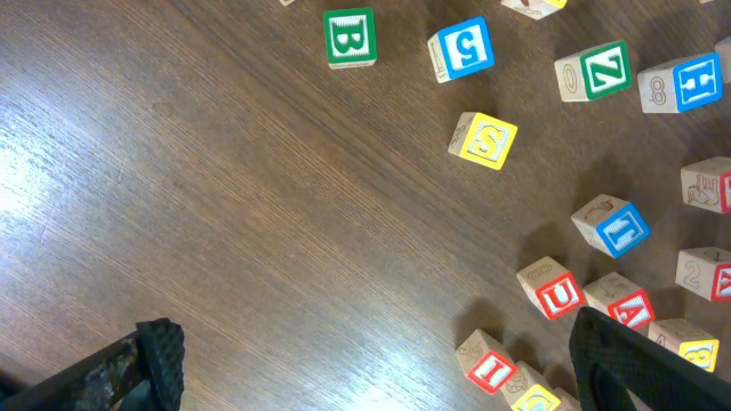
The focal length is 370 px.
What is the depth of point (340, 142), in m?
0.267
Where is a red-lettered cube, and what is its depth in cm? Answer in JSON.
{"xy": [488, 367], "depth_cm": 28.4}
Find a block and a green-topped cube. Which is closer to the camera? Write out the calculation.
Block: at (546, 280), depth ≈ 27.1 cm
Green-topped cube: at (351, 22), depth ≈ 22.0 cm
Depths: 22.0 < 27.1
Closer: green-topped cube
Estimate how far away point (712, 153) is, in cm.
28.1
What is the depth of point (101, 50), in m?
0.246
